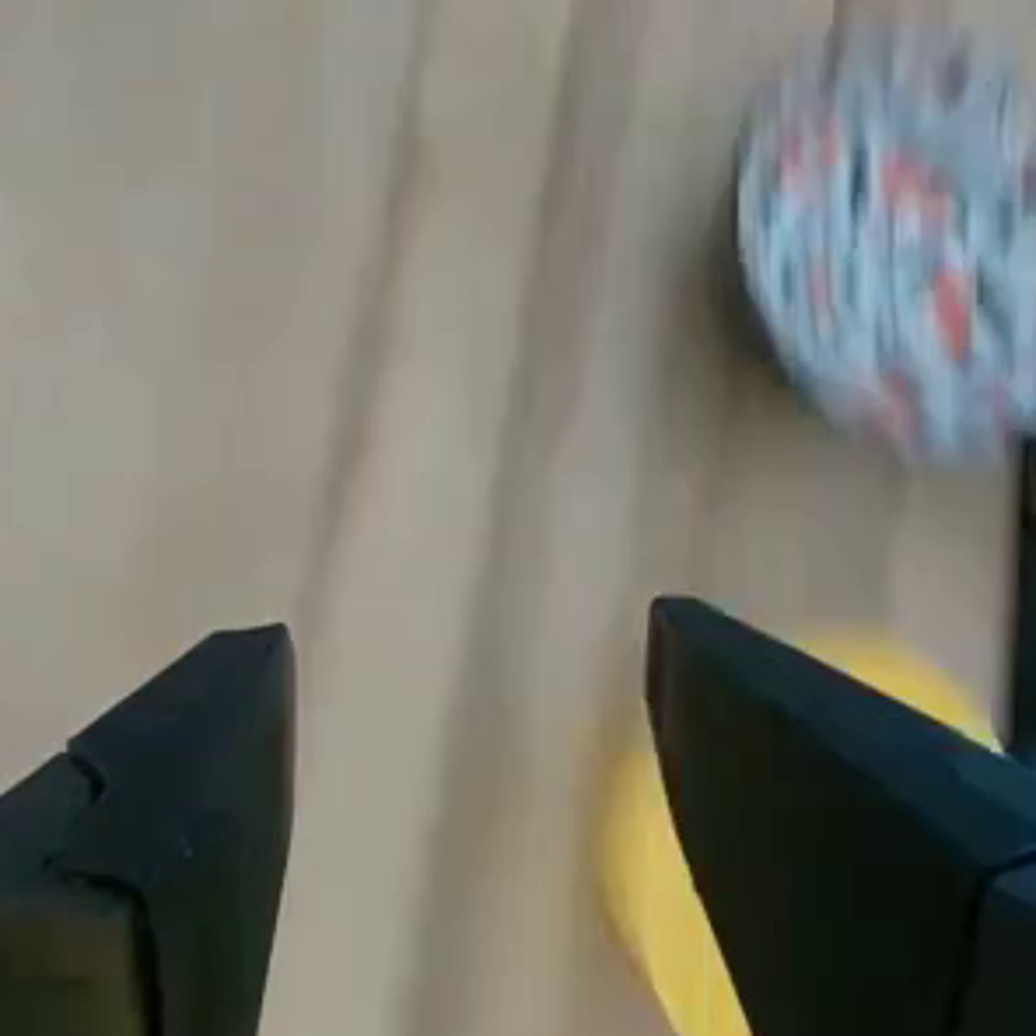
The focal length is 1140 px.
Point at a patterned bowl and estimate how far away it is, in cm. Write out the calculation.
Position in the image: (911, 201)
Endpoints: (901, 452), (927, 33)
Size in the image = sqrt((927 - 901)^2 + (452 - 33)^2) = 420 px
Real size: about 12.4 cm
Distance from the camera = focal length * real size / size in the image = 1140 * 12.4 / 420 = 33.7 cm
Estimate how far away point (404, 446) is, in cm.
32.6
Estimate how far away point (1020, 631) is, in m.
0.367
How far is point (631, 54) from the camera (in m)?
0.365
